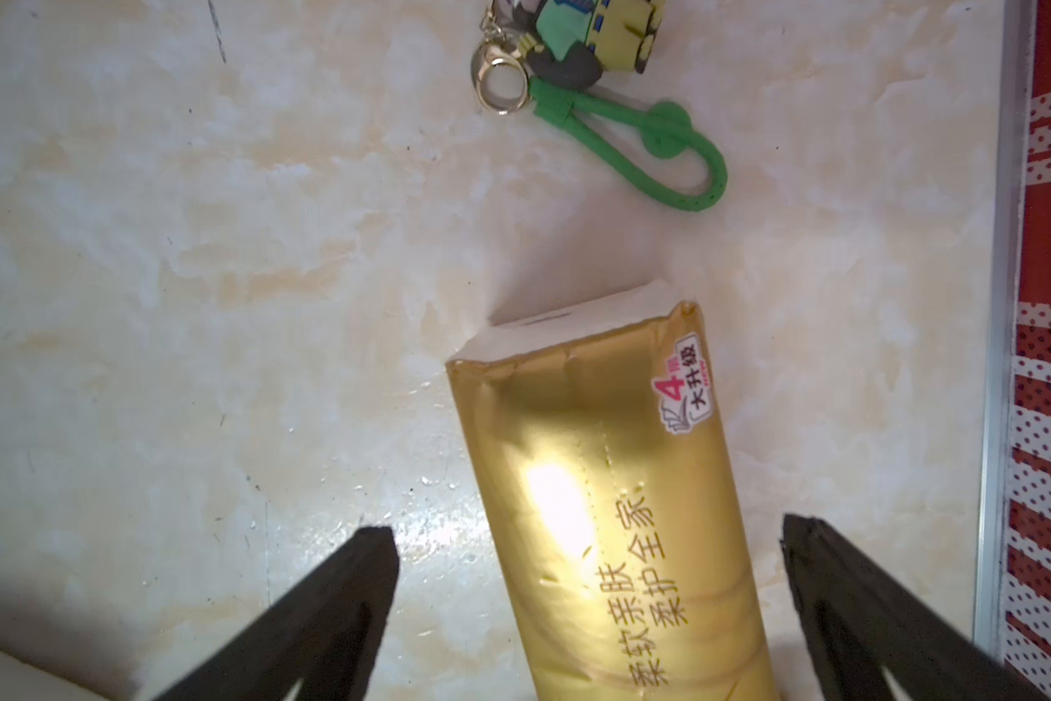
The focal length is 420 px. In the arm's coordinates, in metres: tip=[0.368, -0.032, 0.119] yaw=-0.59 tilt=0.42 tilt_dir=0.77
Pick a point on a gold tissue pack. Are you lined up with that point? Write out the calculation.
Gold tissue pack: at (601, 468)
Spot straight below the gripper: (580, 492)
Offset right in the image ≈ 0.006 m
Offset up in the image ≈ 0.007 m
Image right, in the arm's axes = (cos(yaw), sin(yaw)) = (cos(-0.59), sin(-0.59)) = (0.831, -0.556)
Image up, in the arm's axes = (-sin(yaw), cos(yaw)) = (0.556, 0.831)
Move = offset right × image right + offset up × image up = 0.006 × (0.831, -0.556) + 0.007 × (0.556, 0.831) = (0.009, 0.002) m
Goal = tip + move = (0.368, -0.032) + (0.009, 0.002) = (0.377, -0.030) m
Length of the move = √(0.009² + 0.002²) = 0.009 m
Lined up (within 0.02 m)? 0.009 < 0.02, so yes
